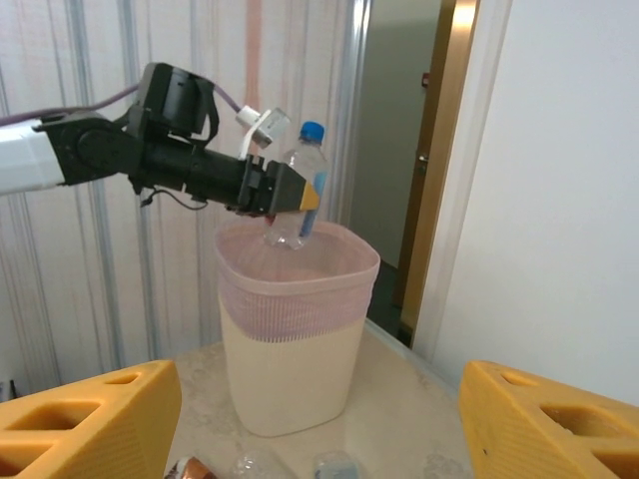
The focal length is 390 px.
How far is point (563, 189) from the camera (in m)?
0.65
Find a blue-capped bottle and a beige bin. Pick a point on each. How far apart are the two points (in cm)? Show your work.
Blue-capped bottle: at (292, 229), depth ≈ 50.1 cm
Beige bin: at (294, 306), depth ≈ 54.6 cm
Gap across the image ≈ 10.7 cm
Depth gap = 54.6 − 50.1 = 4.5 cm
Total distance = √(gap across the image² + depth gap²) = √(10.7² + 4.5²) = 11.6 cm
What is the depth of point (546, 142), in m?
0.66
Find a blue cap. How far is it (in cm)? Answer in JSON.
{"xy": [312, 130], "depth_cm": 49.4}
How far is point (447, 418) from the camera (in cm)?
71.7
